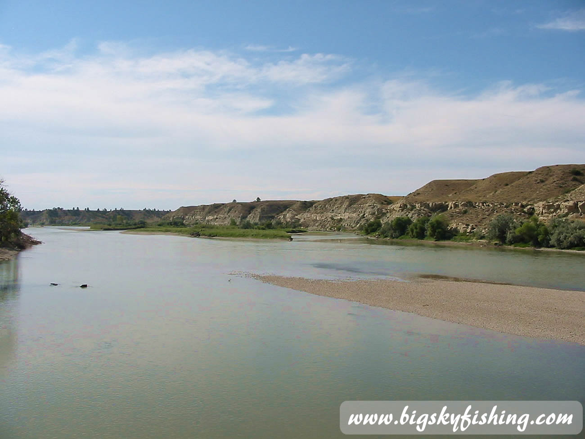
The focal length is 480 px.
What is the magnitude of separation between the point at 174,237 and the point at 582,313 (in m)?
67.9

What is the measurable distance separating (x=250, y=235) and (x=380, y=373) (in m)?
65.7

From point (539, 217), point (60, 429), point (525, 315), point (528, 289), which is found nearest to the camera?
point (60, 429)

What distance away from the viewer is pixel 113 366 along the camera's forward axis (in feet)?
32.8

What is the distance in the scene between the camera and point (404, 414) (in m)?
7.81

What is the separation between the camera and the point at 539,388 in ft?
28.9

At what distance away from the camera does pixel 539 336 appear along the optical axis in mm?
12336

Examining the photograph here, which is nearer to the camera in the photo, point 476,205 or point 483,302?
point 483,302

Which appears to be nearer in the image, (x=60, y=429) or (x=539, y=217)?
(x=60, y=429)

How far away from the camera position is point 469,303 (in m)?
16.9

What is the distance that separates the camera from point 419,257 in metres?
39.3

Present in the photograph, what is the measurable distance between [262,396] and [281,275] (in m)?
17.1

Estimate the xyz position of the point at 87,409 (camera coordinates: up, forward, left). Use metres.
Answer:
(-3.14, 7.88, 3.38)

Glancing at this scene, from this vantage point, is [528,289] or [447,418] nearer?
[447,418]

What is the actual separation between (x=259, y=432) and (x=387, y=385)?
9.51ft

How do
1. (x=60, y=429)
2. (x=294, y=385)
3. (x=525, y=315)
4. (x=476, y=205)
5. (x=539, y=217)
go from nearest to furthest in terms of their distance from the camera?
(x=60, y=429), (x=294, y=385), (x=525, y=315), (x=539, y=217), (x=476, y=205)

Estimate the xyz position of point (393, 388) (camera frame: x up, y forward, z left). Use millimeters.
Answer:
(-3119, 8820, -1859)

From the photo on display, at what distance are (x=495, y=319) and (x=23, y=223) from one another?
6306cm

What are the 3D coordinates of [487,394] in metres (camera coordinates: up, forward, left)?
(-3.14, 8.57, -3.50)

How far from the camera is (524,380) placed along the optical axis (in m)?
9.22

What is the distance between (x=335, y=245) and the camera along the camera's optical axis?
56.6 metres

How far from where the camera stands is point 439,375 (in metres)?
9.48

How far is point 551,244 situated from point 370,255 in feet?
65.5
